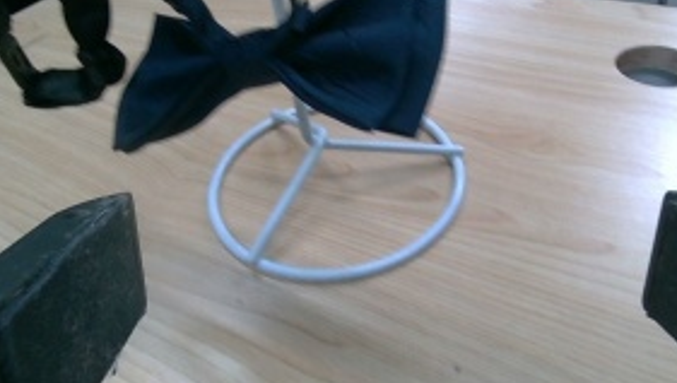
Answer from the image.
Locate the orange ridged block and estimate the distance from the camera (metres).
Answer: I don't see the orange ridged block anywhere in the frame.
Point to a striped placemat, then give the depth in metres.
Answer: I can't tell, because I don't see any striped placemat.
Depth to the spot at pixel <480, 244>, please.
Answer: 0.240 meters.
